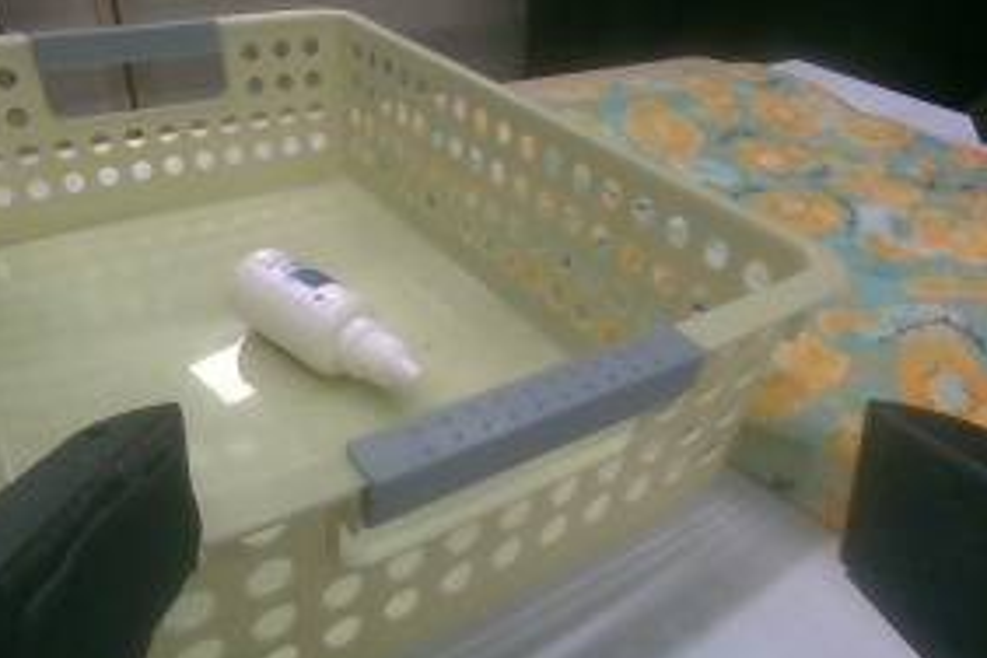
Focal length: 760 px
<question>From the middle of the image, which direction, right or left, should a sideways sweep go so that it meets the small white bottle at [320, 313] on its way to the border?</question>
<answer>left</answer>
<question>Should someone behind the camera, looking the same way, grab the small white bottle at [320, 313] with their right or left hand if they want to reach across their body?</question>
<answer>right</answer>
